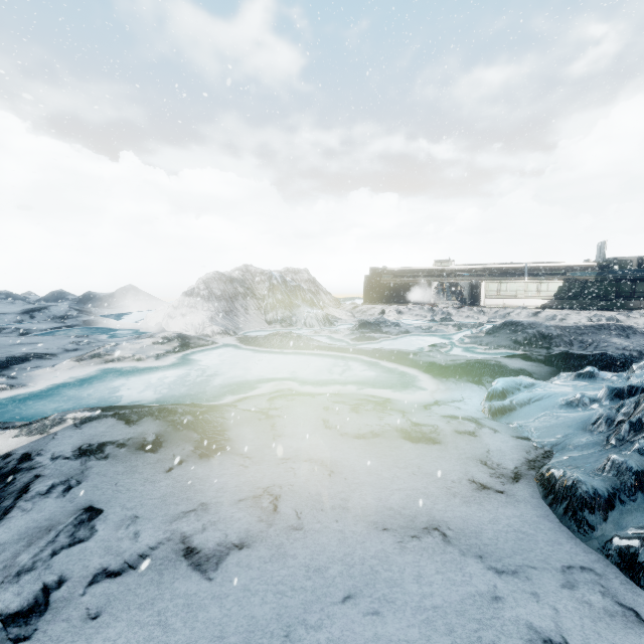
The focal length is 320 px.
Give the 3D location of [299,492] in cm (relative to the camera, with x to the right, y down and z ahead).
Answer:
(-44, 331, 625)

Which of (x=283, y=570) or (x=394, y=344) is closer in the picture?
(x=283, y=570)

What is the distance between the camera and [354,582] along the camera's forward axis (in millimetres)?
4418

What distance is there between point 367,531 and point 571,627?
8.74 feet

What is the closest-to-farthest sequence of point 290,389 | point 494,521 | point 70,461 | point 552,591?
point 552,591, point 494,521, point 70,461, point 290,389

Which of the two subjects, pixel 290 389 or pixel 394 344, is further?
pixel 394 344

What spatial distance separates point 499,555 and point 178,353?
1834cm

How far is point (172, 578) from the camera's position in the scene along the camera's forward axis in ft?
14.8

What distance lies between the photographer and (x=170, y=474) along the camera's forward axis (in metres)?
6.75

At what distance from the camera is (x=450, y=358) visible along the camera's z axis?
16.0 meters

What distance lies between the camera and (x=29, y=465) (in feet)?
22.0

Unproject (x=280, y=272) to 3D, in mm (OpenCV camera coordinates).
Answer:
(-5054, -6028, 38969)

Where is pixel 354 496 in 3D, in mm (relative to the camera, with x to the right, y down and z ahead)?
(633, 3380, 6234)

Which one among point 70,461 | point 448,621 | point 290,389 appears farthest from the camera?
point 290,389

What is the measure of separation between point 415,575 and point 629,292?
37284 millimetres

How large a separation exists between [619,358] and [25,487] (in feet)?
61.4

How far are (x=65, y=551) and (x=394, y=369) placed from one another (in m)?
13.3

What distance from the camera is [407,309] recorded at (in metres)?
35.3

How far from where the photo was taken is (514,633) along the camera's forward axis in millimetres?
3723

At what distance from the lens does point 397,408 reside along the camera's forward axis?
10.4 meters

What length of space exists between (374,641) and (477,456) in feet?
15.7

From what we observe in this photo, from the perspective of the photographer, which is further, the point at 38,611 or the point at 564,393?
the point at 564,393

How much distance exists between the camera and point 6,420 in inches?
433
